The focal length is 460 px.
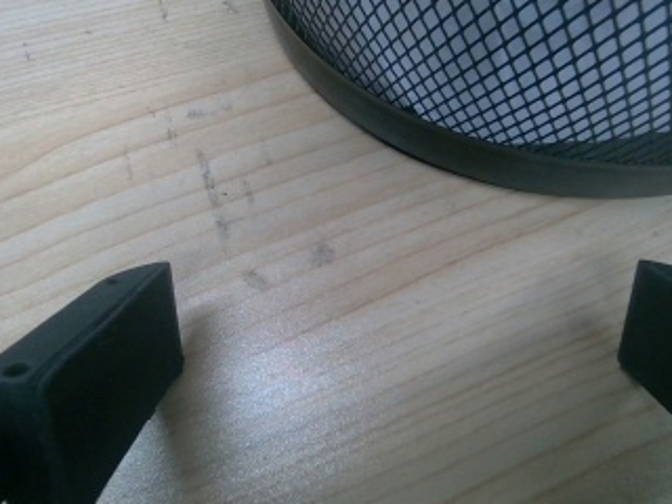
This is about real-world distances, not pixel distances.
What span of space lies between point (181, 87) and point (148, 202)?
42 millimetres

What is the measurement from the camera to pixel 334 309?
111 mm

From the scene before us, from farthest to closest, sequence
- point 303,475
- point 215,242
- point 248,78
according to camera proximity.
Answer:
point 248,78 > point 215,242 > point 303,475

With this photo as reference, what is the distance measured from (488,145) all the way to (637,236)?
48 mm

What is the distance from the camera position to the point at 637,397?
0.100m

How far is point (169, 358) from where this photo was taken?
0.085 m

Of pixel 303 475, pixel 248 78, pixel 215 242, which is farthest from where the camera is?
pixel 248 78

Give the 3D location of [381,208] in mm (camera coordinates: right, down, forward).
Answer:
(12, -12, 122)

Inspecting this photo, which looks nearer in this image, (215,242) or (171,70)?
(215,242)

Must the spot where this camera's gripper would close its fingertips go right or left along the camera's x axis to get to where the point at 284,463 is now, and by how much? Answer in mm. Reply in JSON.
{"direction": "left", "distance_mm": 24}

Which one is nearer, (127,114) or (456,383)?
(456,383)

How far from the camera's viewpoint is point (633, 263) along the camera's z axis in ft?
0.372

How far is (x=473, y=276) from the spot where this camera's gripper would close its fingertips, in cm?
2.1

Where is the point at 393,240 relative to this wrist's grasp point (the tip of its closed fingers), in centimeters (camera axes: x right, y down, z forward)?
(0.2, -1.1, 0.5)

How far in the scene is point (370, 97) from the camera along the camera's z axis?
4.59 inches

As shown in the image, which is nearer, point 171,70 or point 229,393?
point 229,393

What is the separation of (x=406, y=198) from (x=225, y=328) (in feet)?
0.189

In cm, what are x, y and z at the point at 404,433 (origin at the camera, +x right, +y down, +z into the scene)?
(1.5, 3.9, 9.8)

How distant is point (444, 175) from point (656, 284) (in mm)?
61

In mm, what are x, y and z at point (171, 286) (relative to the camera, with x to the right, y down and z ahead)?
(-31, 7, 87)

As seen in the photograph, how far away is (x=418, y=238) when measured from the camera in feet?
0.388

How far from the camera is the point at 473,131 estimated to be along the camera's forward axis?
0.368ft

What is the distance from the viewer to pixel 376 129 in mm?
125

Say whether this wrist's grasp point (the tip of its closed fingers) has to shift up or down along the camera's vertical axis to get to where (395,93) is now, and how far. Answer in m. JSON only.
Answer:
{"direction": "up", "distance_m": 0.048}

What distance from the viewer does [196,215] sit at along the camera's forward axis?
0.123m

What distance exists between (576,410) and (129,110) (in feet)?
0.479
